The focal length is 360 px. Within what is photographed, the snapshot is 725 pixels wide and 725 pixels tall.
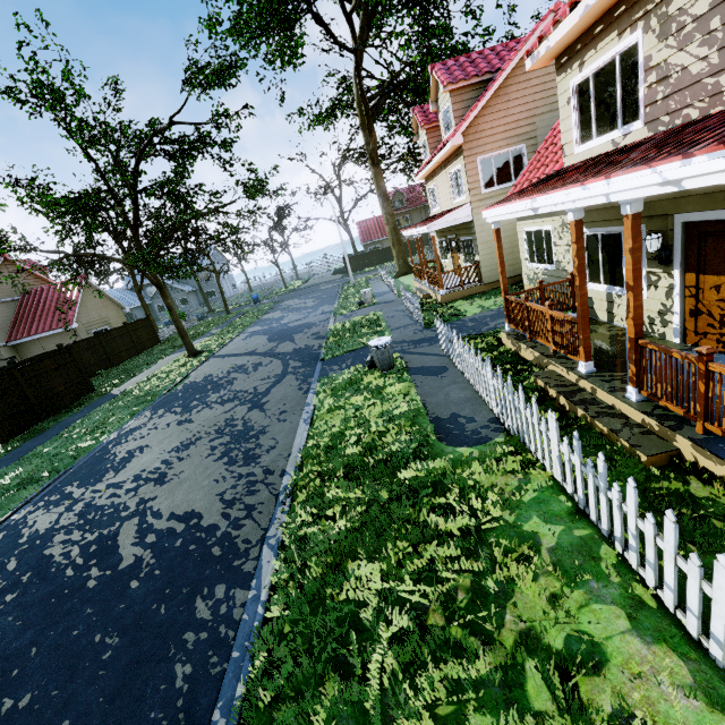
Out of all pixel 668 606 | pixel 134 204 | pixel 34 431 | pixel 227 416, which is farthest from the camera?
pixel 134 204

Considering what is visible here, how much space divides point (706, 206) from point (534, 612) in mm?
6183

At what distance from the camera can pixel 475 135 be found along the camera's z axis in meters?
14.5

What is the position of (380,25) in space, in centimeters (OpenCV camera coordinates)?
(172, -3300, 3550)

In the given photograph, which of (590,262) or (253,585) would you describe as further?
(590,262)

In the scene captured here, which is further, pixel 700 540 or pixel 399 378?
pixel 399 378

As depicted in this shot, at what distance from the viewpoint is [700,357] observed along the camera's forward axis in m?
4.04

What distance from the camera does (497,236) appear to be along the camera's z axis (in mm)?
8805

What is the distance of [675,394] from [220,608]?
6.31 m

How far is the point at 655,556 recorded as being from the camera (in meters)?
3.09

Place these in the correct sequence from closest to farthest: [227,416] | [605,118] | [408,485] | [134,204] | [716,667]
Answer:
1. [716,667]
2. [408,485]
3. [605,118]
4. [227,416]
5. [134,204]

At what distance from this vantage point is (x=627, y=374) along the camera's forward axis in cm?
600

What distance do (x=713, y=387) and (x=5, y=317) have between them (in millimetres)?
38237

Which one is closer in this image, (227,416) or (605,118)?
(605,118)

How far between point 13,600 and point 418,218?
186 ft

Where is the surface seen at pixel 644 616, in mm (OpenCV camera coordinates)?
(2380, 2150, 3064)

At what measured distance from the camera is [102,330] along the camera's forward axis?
96.9 feet

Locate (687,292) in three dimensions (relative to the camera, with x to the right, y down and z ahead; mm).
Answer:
(5529, -1187, 6176)

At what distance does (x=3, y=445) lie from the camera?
13250 mm

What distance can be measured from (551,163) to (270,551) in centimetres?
1281

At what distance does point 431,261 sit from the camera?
77.5 feet

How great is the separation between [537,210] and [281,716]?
7594 mm

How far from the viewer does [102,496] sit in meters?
8.04
